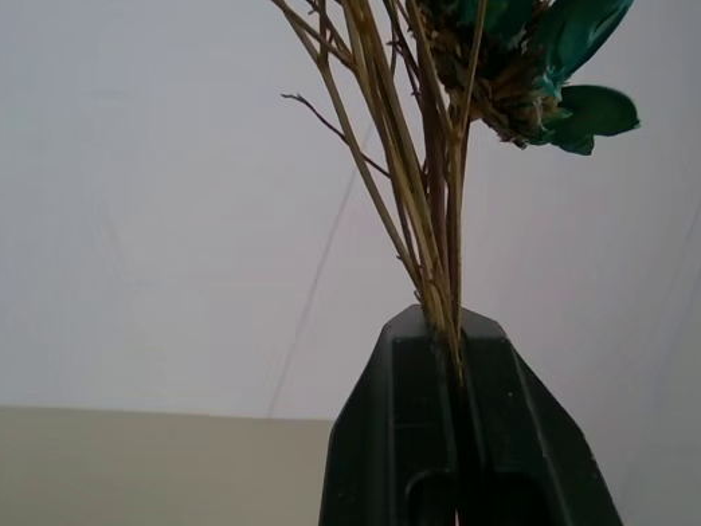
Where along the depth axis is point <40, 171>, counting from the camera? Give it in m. ~0.44 m
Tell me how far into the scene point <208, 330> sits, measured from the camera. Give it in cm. ~57 cm
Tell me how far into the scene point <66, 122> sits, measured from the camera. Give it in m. ~0.44 m
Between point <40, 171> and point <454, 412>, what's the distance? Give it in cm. ~46 cm
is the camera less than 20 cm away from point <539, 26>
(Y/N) Y
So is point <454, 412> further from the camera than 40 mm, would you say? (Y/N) Y
